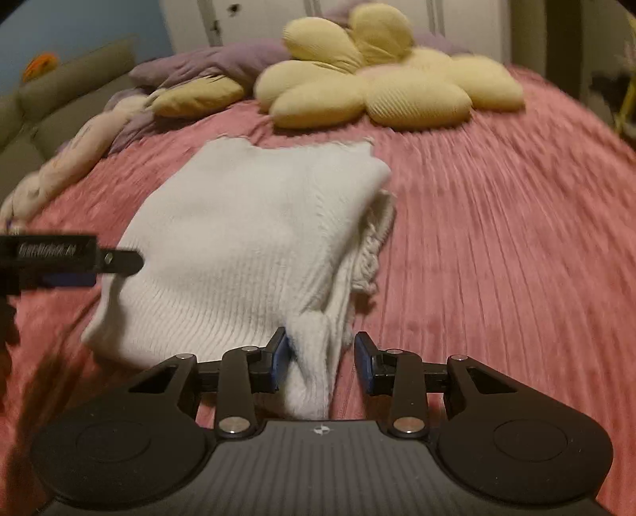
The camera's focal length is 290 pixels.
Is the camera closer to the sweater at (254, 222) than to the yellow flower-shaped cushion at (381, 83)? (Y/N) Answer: Y
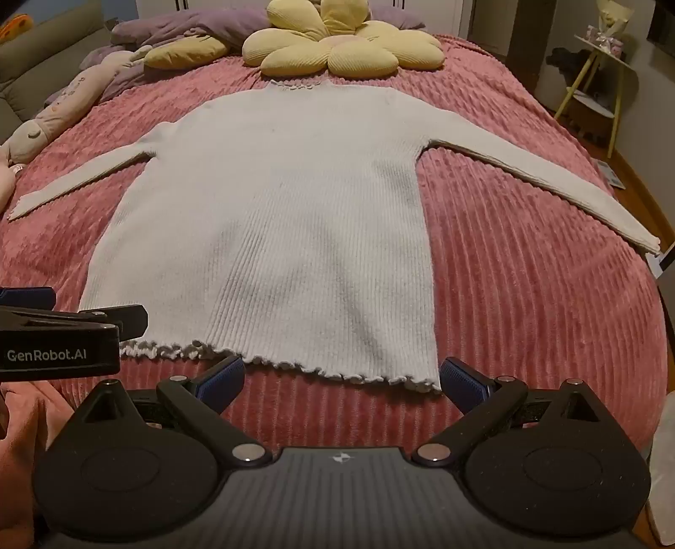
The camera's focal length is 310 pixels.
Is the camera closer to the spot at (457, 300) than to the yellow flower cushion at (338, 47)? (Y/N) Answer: Y
